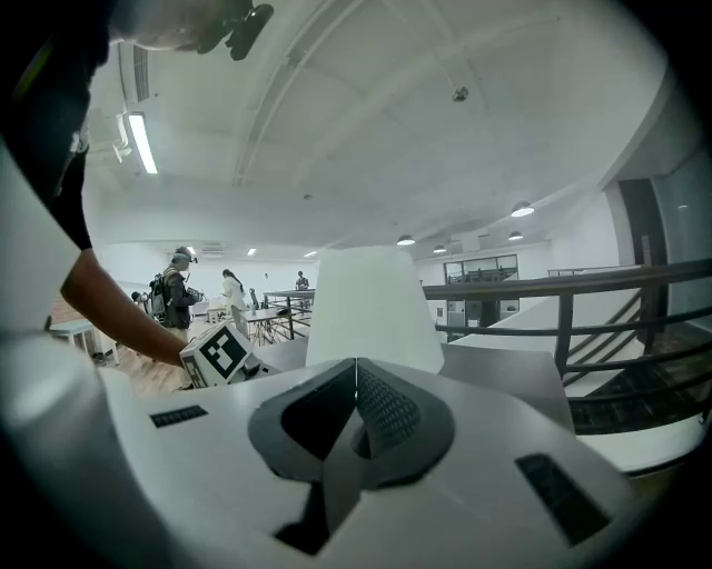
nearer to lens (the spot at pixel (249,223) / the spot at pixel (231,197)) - The spot at pixel (231,197)
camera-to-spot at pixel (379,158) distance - 302 cm
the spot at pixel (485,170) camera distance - 285 cm
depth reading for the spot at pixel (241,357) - 20 cm
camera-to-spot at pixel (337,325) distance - 21 cm
